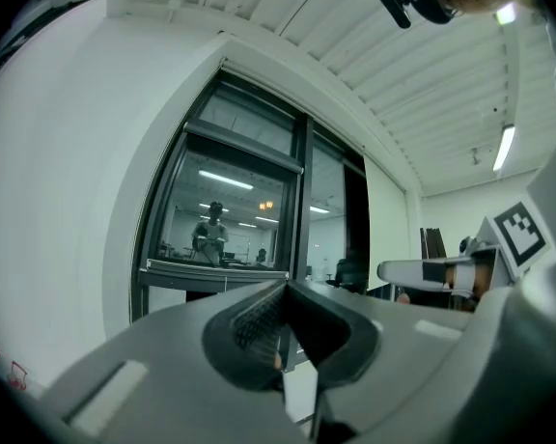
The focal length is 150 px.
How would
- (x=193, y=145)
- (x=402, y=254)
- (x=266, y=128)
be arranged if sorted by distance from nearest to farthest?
(x=193, y=145), (x=266, y=128), (x=402, y=254)

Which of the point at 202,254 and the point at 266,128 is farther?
the point at 266,128

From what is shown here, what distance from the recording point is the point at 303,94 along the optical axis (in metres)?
0.94

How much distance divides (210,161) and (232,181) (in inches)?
6.80

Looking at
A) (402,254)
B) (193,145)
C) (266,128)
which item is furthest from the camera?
(402,254)

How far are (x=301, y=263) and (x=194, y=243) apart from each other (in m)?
0.59

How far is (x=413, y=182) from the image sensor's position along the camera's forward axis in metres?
2.03

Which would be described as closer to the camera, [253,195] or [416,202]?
[253,195]

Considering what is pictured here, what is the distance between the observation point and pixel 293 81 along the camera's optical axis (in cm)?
84.8

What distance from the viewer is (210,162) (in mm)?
768

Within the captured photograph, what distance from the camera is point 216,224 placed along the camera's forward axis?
76.9 centimetres

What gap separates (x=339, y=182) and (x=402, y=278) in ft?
5.09

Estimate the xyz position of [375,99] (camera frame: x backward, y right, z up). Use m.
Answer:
(-1.023, 0.992, 1.254)

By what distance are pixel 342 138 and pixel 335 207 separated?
2.361 ft

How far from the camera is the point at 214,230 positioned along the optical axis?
76.1 centimetres

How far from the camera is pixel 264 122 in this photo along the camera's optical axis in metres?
1.11

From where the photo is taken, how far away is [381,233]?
1.36m

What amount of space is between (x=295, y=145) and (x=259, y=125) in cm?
35.7

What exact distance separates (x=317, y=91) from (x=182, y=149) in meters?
1.12

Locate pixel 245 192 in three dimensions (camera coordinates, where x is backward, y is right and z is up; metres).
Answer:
(-0.866, -0.198, 0.178)

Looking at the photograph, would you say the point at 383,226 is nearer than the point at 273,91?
No

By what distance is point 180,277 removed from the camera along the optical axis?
55.8 centimetres

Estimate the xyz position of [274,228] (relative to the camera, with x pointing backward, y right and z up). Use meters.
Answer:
(-0.938, -0.022, -0.041)
